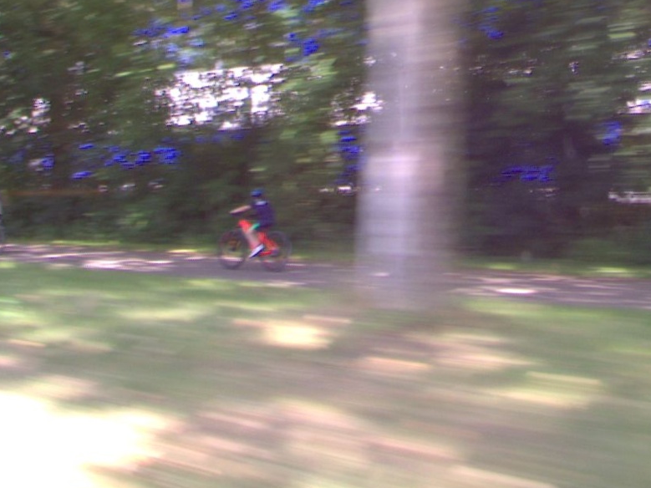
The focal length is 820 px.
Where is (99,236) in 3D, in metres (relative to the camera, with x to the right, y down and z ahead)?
(-6.48, -0.29, 26.31)

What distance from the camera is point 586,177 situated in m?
15.2

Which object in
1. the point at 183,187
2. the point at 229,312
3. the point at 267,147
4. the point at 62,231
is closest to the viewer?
the point at 229,312

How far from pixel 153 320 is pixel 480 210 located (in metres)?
9.73

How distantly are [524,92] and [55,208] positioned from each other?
1856cm

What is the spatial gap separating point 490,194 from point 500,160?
895 mm

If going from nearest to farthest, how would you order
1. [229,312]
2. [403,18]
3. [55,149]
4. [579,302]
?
[403,18]
[229,312]
[579,302]
[55,149]

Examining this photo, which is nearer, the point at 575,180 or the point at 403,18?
the point at 403,18

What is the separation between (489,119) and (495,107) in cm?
41

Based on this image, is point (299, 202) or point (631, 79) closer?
point (631, 79)

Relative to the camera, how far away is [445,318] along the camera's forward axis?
630 cm

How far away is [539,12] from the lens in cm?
1475

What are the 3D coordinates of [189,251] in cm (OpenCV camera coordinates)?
(-320, 14, 2128)

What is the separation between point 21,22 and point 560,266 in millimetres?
17697

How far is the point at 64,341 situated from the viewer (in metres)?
6.85

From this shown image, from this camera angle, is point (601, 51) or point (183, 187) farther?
point (183, 187)

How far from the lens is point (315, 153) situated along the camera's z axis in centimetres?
2106

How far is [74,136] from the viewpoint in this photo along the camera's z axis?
28.0m

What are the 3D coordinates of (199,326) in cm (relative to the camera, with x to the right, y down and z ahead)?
(-99, 64, 718)

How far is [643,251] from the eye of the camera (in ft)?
48.3

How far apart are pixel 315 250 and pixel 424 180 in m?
14.2

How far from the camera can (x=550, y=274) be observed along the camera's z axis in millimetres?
14316

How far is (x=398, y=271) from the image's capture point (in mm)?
6385
